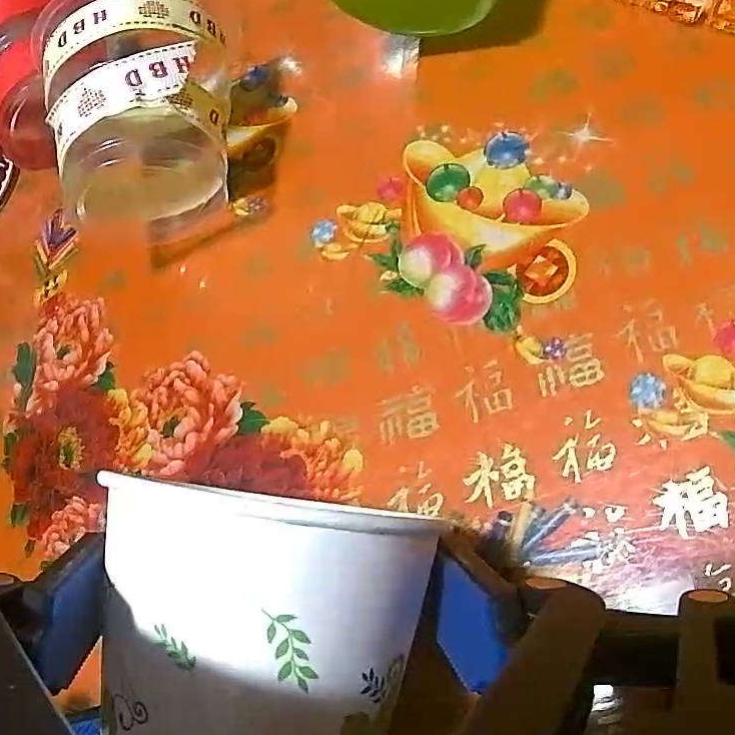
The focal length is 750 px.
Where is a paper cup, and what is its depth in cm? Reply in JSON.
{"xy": [257, 621], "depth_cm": 10.5}
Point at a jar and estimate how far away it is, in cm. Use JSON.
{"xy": [135, 47], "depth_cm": 21.2}
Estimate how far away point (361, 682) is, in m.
0.109
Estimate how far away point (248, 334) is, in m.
0.226
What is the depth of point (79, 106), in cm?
21.4
